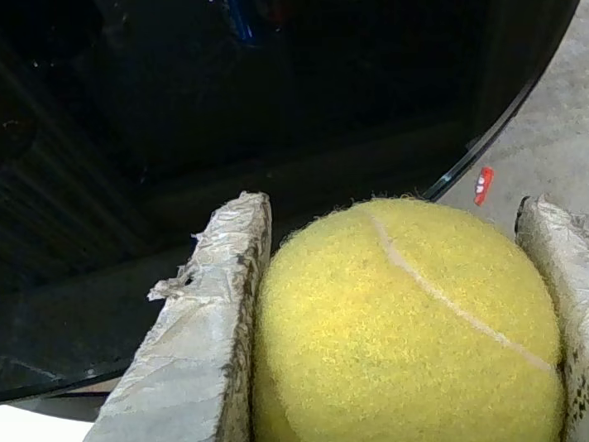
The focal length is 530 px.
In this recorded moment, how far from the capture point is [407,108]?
341mm

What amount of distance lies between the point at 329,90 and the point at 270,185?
8.0 cm

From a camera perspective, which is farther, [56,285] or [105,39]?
[105,39]

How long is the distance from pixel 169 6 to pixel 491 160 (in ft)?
1.798

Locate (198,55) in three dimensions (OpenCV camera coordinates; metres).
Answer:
(-0.067, -0.117, 0.390)

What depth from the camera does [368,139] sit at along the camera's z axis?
335mm

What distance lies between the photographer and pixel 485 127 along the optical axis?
0.326 meters

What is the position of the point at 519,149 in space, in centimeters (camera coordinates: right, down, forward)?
(34.5, -11.0, 79.2)

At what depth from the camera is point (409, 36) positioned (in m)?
0.367

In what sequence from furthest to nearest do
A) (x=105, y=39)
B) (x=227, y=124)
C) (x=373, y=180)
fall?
(x=105, y=39)
(x=227, y=124)
(x=373, y=180)

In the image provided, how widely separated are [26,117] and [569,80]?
0.787 meters

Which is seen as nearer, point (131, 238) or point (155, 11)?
point (131, 238)

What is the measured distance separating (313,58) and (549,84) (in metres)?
0.624

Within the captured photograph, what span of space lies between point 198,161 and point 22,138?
0.421ft

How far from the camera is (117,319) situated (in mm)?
308

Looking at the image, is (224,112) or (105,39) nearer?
(224,112)

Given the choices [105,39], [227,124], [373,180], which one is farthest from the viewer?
[105,39]

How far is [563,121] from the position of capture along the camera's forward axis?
801 millimetres

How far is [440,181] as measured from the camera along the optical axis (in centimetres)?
31.3

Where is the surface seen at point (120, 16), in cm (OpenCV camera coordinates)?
(-12.9, -15.2, 42.0)

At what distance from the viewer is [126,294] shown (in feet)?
1.029

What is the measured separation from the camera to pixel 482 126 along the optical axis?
1.072 ft

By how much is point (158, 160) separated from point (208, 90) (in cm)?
6.1
